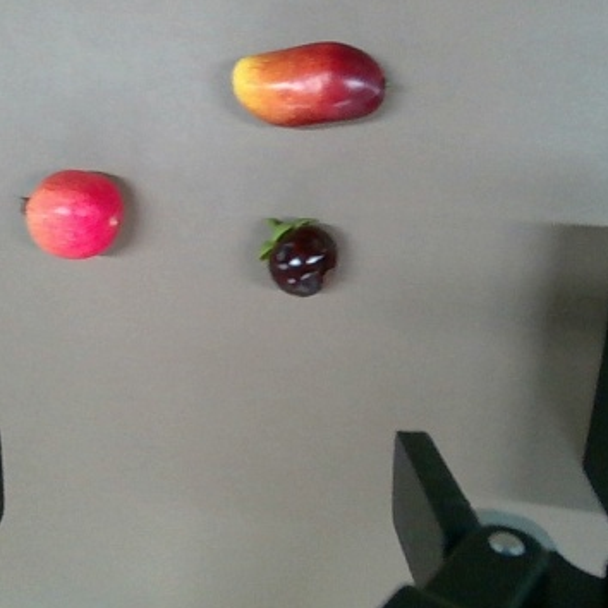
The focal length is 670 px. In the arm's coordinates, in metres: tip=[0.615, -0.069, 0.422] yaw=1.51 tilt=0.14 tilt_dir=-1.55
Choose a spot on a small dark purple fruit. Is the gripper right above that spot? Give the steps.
Small dark purple fruit: pixel (303, 256)
Going straight down, the gripper lands at: (292, 242)
Offset right in the image ≈ 0.008 m
Offset up in the image ≈ -0.012 m
Image right, in the arm's axes = (cos(yaw), sin(yaw)) = (cos(1.51), sin(1.51)) = (0.061, 0.998)
Image up, in the arm's axes = (-sin(yaw), cos(yaw)) = (-0.998, 0.061)
Move = offset right × image right + offset up × image up = 0.008 × (0.061, 0.998) + (-0.012) × (-0.998, 0.061) = (0.012, 0.007) m
New position = tip + move = (0.615, -0.069) + (0.012, 0.007) = (0.627, -0.062) m
Length of the move = √(0.012² + 0.007²) = 0.014 m
Lined up (within 0.02 m)? 0.014 < 0.02, so yes
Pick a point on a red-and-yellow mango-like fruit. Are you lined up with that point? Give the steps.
Red-and-yellow mango-like fruit: pixel (310, 85)
Going straight down, the gripper lands at: (292, 242)
Offset right in the image ≈ 0.014 m
Offset up in the image ≈ 0.124 m
Image right, in the arm's axes = (cos(yaw), sin(yaw)) = (cos(1.51), sin(1.51)) = (0.061, 0.998)
Image up, in the arm's axes = (-sin(yaw), cos(yaw)) = (-0.998, 0.061)
Move = offset right × image right + offset up × image up = 0.014 × (0.061, 0.998) + 0.124 × (-0.998, 0.061) = (-0.123, 0.022) m
New position = tip + move = (0.615, -0.069) + (-0.123, 0.022) = (0.492, -0.047) m
Length of the move = √((-0.123)² + 0.022²) = 0.125 m
Lined up (within 0.02 m)? 0.125 ≥ 0.02, so no
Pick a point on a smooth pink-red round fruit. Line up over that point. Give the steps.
Smooth pink-red round fruit: pixel (72, 215)
Going straight down, the gripper lands at: (292, 242)
Offset right in the image ≈ -0.178 m
Offset up in the image ≈ 0.024 m
Image right, in the arm's axes = (cos(yaw), sin(yaw)) = (cos(1.51), sin(1.51)) = (0.061, 0.998)
Image up, in the arm's axes = (-sin(yaw), cos(yaw)) = (-0.998, 0.061)
Move = offset right × image right + offset up × image up = -0.178 × (0.061, 0.998) + 0.024 × (-0.998, 0.061) = (-0.035, -0.176) m
New position = tip + move = (0.615, -0.069) + (-0.035, -0.176) = (0.580, -0.245) m
Length of the move = √((-0.035)² + (-0.176)²) = 0.179 m
Lined up to begin with (within 0.02 m)? 0.179 ≥ 0.02, so no
